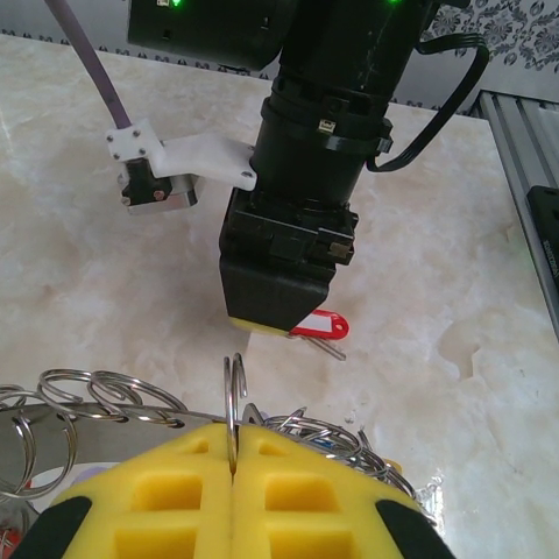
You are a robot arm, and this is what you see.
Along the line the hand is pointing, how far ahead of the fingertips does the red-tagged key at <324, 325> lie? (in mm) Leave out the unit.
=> 200
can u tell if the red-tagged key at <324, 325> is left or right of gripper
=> right
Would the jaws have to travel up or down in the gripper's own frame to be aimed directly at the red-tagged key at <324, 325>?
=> down
